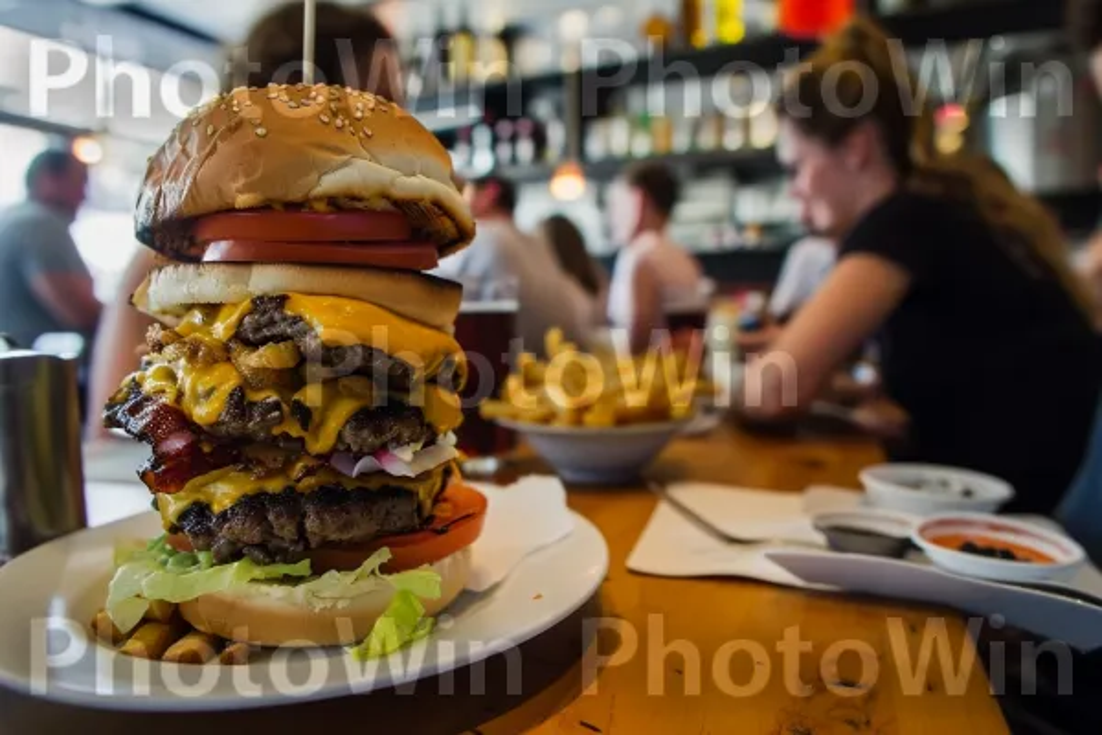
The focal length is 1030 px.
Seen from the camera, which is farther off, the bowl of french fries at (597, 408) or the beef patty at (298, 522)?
The bowl of french fries is further.

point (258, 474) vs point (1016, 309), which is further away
Point (1016, 309) is deeper.

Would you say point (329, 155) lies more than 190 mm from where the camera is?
Yes.

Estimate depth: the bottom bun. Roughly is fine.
The bottom bun sits about 368 mm away.

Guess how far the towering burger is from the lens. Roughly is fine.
385 mm, roughly.

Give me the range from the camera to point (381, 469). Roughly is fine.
Estimated at 395 mm.

